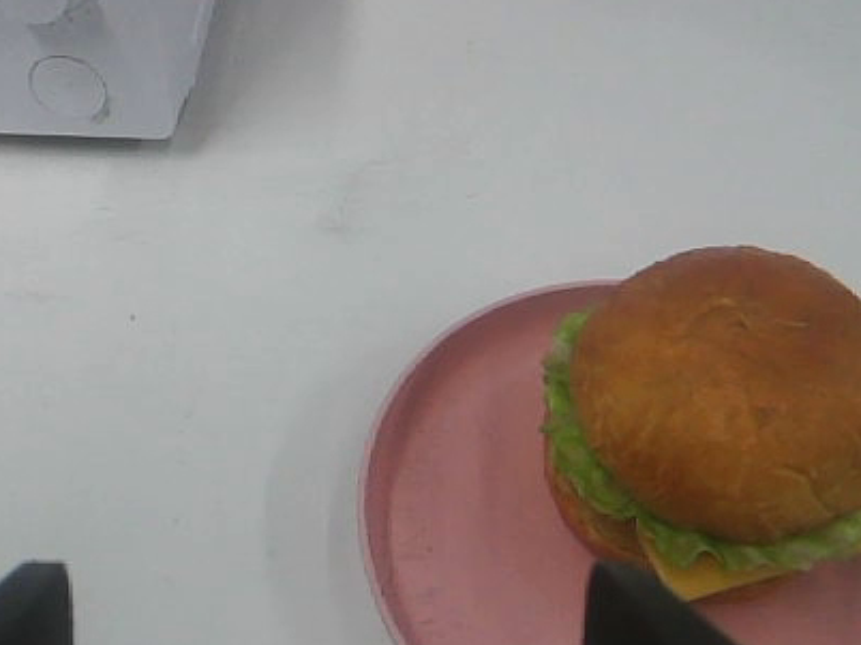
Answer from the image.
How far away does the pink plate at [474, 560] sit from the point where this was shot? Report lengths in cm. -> 37.5 cm
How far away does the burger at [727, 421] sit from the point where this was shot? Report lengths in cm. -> 30.3 cm
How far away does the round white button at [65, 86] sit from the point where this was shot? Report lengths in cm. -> 50.0 cm
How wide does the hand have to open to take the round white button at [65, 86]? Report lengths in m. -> 0.034 m
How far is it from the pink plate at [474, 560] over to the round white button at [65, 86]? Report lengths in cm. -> 29.1 cm
